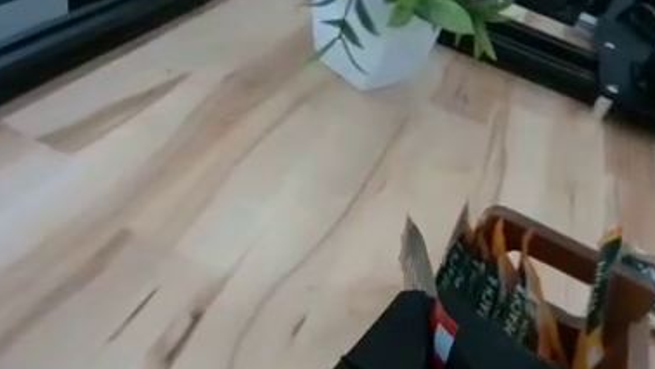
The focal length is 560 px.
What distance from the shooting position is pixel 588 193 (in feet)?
1.15

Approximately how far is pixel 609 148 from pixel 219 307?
12.74 inches

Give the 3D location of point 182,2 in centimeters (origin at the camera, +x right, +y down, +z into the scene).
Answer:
(-10.0, -12.6, 41.0)

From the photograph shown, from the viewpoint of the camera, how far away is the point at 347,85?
0.39m

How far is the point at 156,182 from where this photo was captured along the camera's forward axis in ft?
0.90

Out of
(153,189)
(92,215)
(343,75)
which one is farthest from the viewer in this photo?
(343,75)

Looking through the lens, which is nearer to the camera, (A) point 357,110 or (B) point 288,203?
(B) point 288,203

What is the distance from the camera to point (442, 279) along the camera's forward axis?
6.43 inches

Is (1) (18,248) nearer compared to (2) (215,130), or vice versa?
(1) (18,248)

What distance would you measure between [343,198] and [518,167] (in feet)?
0.43

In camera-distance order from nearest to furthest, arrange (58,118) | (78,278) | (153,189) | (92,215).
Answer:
(78,278), (92,215), (153,189), (58,118)

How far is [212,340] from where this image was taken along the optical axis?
21.1 cm

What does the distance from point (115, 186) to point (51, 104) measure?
7.1 cm

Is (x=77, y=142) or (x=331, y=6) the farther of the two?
(x=331, y=6)

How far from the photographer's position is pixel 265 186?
288mm

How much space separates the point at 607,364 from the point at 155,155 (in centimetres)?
22.3

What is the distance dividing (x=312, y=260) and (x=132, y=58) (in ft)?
0.61

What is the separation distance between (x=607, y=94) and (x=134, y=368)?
393 millimetres

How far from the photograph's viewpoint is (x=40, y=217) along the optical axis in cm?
24.1

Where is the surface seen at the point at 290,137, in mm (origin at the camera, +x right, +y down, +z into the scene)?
(-20, -26, 326)

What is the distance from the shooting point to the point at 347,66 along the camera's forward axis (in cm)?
38.3

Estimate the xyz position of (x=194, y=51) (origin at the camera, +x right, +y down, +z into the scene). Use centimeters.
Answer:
(-8.5, -8.6, 37.8)

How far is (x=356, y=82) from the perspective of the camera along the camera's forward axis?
387 millimetres
